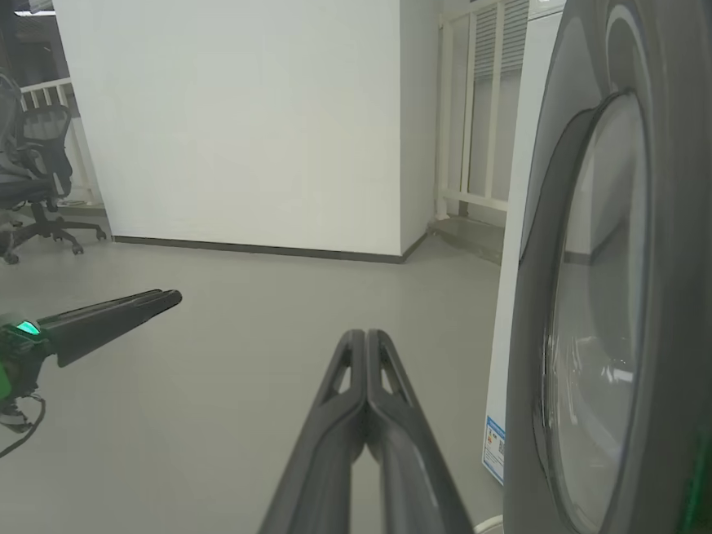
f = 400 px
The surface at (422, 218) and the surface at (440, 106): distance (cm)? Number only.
58

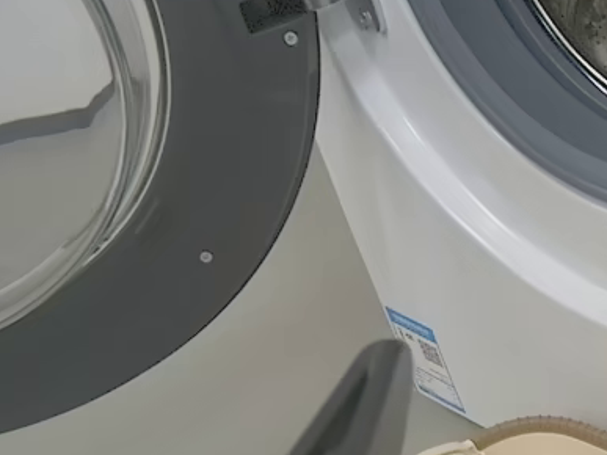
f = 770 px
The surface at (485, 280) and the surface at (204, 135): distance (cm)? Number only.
20

